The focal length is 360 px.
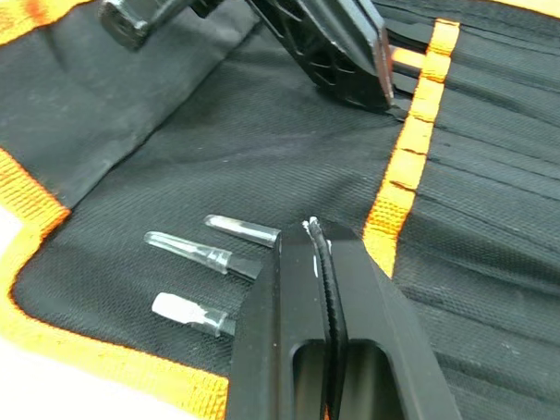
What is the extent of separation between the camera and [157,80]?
150mm

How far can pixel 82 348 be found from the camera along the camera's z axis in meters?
0.091

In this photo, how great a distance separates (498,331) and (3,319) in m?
0.129

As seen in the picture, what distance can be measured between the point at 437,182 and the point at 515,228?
0.95 inches

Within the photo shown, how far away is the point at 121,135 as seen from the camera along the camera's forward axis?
0.130m

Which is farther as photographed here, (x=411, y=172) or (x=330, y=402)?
(x=411, y=172)

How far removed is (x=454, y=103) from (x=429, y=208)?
0.056m

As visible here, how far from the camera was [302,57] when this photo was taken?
0.132 meters

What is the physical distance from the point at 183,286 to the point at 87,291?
0.027m

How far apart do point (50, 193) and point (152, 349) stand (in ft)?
0.220

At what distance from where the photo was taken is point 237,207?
11.4 cm

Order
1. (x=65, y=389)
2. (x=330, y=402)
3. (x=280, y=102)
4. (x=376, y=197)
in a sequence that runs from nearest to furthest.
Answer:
(x=330, y=402)
(x=65, y=389)
(x=376, y=197)
(x=280, y=102)

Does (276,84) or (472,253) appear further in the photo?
(276,84)

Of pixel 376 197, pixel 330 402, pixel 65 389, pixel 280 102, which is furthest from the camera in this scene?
pixel 280 102

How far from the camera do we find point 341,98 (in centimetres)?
13.6

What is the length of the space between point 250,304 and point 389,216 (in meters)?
0.056

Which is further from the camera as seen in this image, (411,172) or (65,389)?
(411,172)

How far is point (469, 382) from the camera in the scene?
8.6 centimetres

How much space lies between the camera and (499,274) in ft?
0.329

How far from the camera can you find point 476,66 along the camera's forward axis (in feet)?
0.481

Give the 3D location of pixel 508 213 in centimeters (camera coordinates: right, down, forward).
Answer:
(6.5, 0.1, 10.4)

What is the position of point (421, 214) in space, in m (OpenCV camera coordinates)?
(0.041, 0.001, 0.105)

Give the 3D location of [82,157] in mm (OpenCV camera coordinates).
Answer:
(-69, -18, 125)
